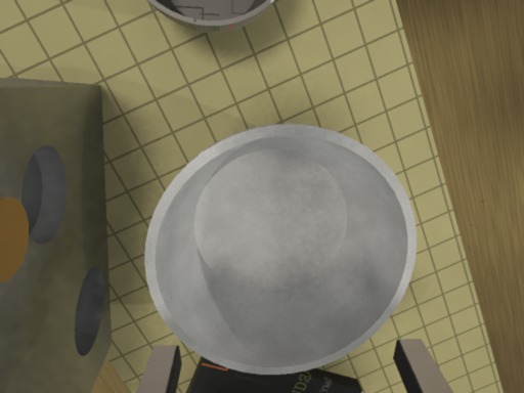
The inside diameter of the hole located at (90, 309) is 4.7 centimeters.
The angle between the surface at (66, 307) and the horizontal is 90 deg.
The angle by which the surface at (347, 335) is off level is 86 deg.
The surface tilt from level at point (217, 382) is 0 deg.
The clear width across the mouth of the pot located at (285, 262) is 12.7 centimeters.
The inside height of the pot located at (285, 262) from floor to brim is 5.0 centimeters.
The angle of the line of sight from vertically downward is 18 deg.
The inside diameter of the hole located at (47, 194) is 3.8 centimeters.
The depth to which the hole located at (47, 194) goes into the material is 1.0 centimeters.
